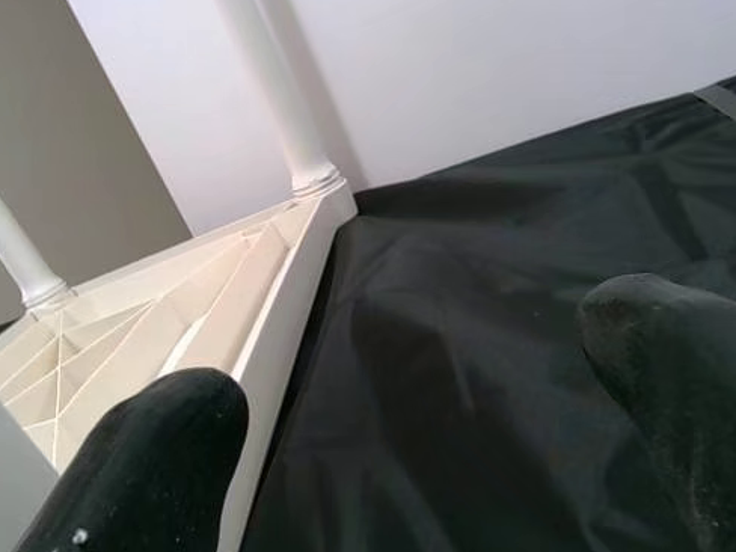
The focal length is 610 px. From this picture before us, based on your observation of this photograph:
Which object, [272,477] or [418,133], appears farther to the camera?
[418,133]

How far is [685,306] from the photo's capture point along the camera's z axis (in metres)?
0.082

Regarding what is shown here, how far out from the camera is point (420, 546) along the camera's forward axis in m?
0.214

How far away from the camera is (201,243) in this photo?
596 mm

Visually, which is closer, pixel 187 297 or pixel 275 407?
pixel 275 407

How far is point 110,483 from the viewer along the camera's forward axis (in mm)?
68

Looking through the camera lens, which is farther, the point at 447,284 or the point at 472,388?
the point at 447,284

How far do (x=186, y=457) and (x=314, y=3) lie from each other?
0.555 metres

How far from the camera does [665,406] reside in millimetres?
80

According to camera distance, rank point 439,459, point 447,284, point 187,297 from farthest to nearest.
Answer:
point 187,297
point 447,284
point 439,459

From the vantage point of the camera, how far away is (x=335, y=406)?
12.50 inches

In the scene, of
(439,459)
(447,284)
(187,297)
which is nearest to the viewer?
(439,459)

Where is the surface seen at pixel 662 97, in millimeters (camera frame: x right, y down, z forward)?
(263, -159, 556)

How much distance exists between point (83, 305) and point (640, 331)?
2.092ft

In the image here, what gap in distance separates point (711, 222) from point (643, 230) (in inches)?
1.41

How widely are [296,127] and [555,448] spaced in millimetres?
432

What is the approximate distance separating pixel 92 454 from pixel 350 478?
0.668 feet

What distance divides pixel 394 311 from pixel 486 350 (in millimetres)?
86

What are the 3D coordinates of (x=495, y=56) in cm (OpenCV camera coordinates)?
(11.1, -19.1, 54.4)

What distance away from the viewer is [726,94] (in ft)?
1.656

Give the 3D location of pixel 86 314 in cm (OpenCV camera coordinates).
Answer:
(-28.8, 4.0, 61.8)

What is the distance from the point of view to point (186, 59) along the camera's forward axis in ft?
1.992

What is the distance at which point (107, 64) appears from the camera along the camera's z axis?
2.062 ft
